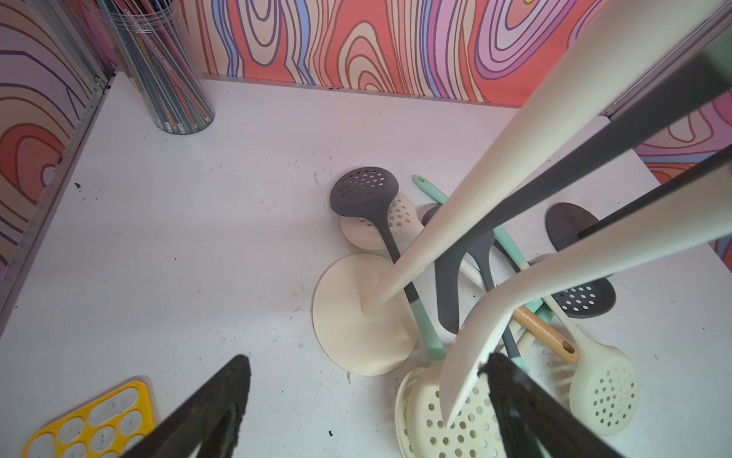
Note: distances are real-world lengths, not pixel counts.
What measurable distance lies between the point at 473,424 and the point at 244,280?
0.28 meters

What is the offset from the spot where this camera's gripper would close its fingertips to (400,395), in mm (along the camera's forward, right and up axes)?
(163, 33, -111)

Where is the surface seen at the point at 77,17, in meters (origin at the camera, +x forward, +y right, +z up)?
(0.373, -0.424, 0.284)

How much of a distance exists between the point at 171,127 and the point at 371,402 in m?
0.44

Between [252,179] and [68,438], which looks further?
[252,179]

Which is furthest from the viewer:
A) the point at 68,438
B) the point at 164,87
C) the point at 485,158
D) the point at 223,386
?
the point at 164,87

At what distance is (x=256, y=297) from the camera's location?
0.996ft

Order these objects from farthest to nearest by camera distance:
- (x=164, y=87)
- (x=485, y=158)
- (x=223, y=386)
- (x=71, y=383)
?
(x=164, y=87)
(x=71, y=383)
(x=485, y=158)
(x=223, y=386)

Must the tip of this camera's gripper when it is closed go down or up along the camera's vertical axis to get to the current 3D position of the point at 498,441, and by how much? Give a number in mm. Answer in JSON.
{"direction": "down", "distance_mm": 132}

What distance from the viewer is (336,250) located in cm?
35.3

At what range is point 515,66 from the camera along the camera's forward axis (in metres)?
0.58

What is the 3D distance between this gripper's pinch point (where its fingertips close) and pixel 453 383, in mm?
86

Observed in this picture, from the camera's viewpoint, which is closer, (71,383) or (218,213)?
(71,383)

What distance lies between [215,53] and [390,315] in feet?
1.68

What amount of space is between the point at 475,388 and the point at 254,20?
1.910ft

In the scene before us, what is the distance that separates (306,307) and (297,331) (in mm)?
27

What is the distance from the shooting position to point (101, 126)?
36.2cm

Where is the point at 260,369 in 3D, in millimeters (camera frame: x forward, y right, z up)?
(273, -114, -144)

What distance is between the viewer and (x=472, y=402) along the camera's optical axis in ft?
0.79

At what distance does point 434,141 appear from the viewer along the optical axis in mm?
505

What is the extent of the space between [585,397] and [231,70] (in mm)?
713

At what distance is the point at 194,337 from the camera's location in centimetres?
27.2

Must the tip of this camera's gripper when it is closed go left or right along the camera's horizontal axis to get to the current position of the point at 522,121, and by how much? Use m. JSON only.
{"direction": "right", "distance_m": 0.053}

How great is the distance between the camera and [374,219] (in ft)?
1.09

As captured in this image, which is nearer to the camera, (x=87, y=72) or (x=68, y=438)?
(x=68, y=438)

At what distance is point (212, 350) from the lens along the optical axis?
0.889ft

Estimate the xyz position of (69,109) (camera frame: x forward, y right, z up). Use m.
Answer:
(0.386, -0.451, 0.163)
